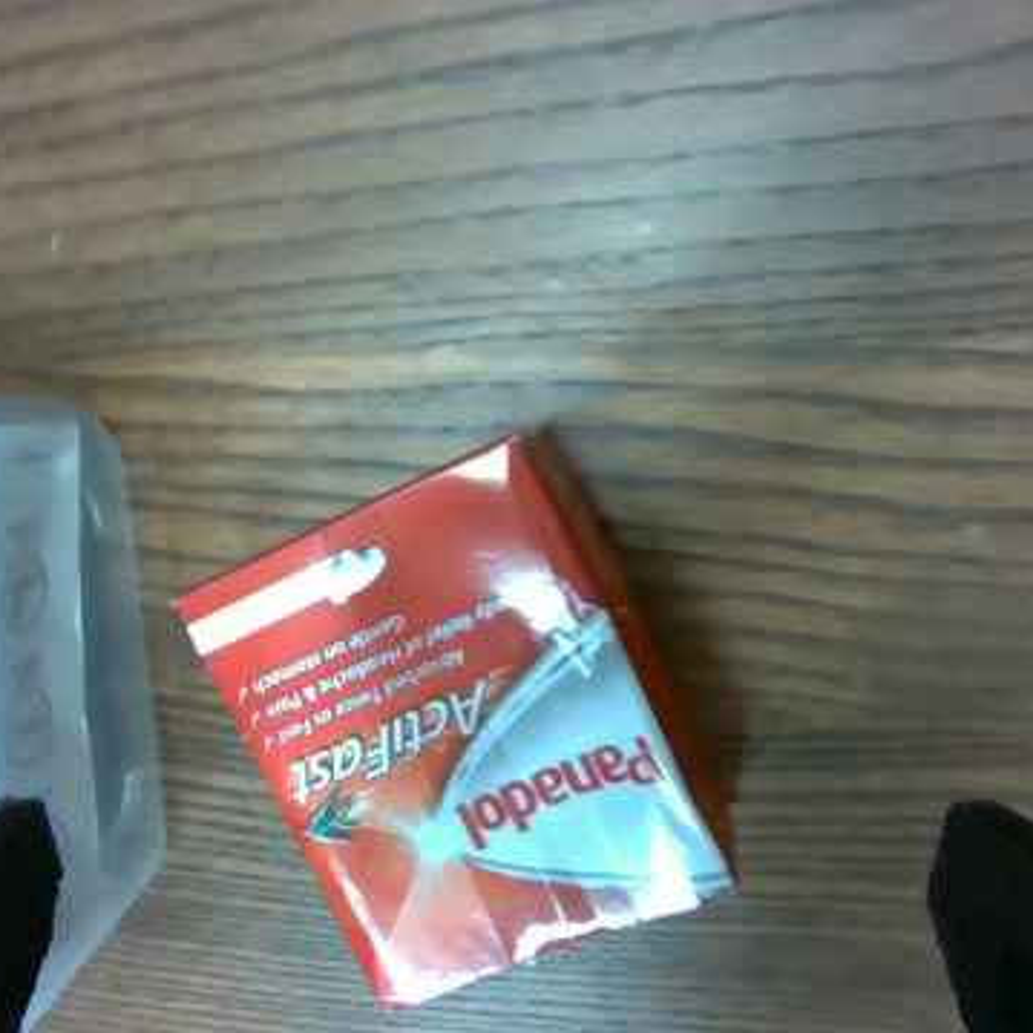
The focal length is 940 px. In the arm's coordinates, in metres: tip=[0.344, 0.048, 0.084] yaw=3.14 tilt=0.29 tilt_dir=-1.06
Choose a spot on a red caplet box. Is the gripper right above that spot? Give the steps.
Red caplet box: pixel (435, 663)
Spot straight below the gripper: (534, 662)
Error right in the picture ~ -0.017 m
Error up in the picture ~ -0.002 m
Picture right, in the arm's axes = (cos(yaw), sin(yaw)) = (cos(3.14), sin(3.14)) = (-1.000, 0.002)
Picture up, in the arm's axes = (-sin(yaw), cos(yaw)) = (-0.002, -1.000)
Move = error right * picture right + error up * picture up = -0.017 * (-1.000, 0.002) + (-0.002) * (-0.002, -1.000) = (0.017, 0.002) m
New position = tip + move = (0.344, 0.048) + (0.017, 0.002) = (0.361, 0.050) m
Length of the move = sqrt(0.017**2 + 0.002**2) = 0.017 m
Lined up (within 0.02 m)? 0.017 < 0.02, so yes
